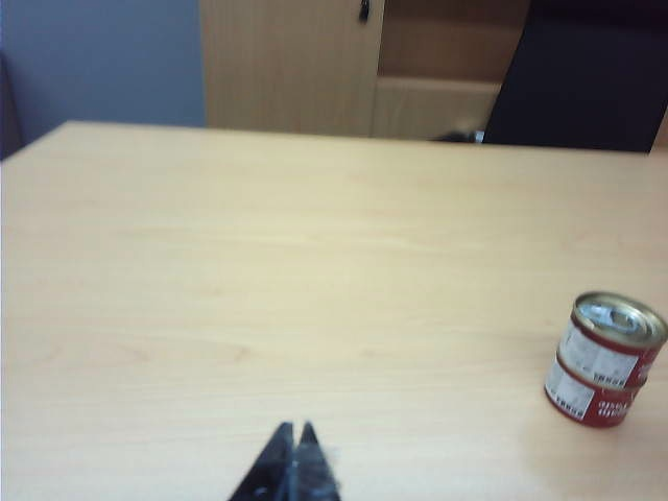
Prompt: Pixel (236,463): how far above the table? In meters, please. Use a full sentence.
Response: Relative to the table, the height of pixel (236,463) is 0.000 m.

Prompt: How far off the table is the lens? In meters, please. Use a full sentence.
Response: The lens's height over the table is 0.237 m.

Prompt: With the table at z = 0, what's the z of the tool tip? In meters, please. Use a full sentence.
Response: To bring its tips level with the table, the hand must descend 0.159 m.

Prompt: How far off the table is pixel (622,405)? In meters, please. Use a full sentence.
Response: Pixel (622,405) is 0.024 m above the table.

